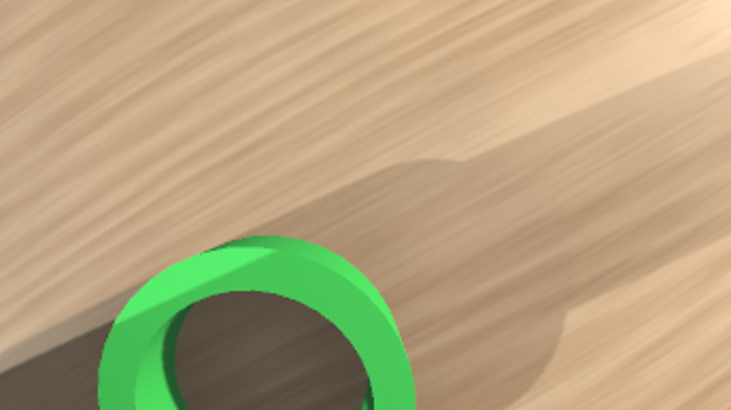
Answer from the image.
Q: What's the camera depth reading for the spot at pixel (385, 294) (inches)?
A: 9.0 inches
Q: What's the range from the camera to the spot at pixel (630, 394) (inches)?
A: 9.1 inches
Q: From the camera, how far is the spot at pixel (593, 289) (inches)?
A: 9.1 inches
